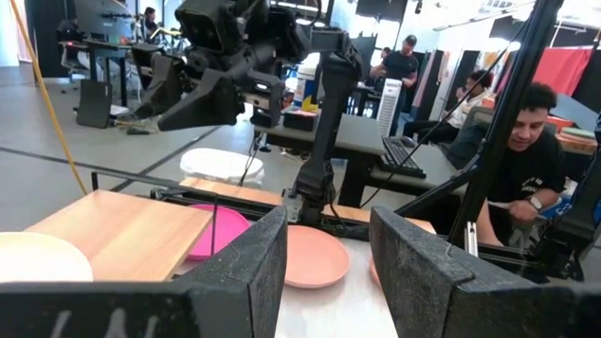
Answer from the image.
(1) Along the viewing direction, how far away is pixel (x=317, y=176), in cm? Reply in plain English.
Solution: The picture puts pixel (x=317, y=176) at a depth of 72 centimetres.
(2) Does pixel (x=106, y=151) appear deeper in the image than pixel (x=22, y=72)? Reply YES or NO.
Solution: NO.
(3) Determine the distance from pixel (x=244, y=200) to pixel (x=317, y=176). (in cm) Reply in plain English.
Solution: A straight line from pixel (x=244, y=200) to pixel (x=317, y=176) would be 22 centimetres long.
